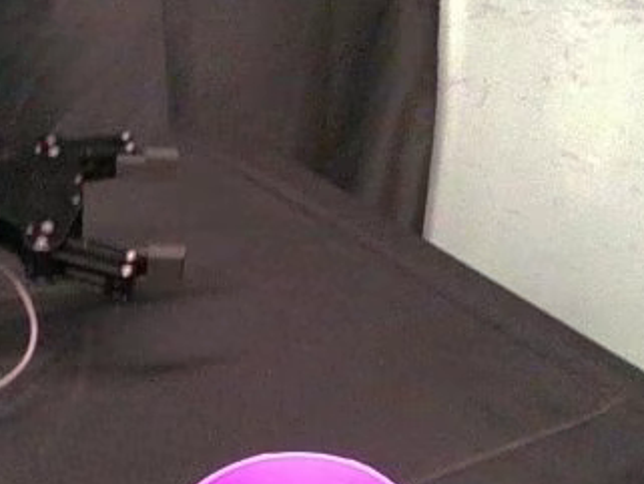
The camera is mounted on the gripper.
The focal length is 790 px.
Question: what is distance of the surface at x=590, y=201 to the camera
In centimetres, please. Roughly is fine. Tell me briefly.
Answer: About 86 cm.

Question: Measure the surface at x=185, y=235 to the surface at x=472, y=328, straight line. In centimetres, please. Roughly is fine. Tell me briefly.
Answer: Close to 24 cm.

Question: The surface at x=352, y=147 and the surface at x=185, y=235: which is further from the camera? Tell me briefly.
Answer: The surface at x=352, y=147 is deeper.

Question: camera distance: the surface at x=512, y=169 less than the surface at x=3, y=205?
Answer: No.

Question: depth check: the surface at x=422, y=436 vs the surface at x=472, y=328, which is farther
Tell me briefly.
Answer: It would be the surface at x=472, y=328.

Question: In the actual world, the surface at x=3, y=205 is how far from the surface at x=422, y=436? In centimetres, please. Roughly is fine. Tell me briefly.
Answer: Roughly 24 cm.

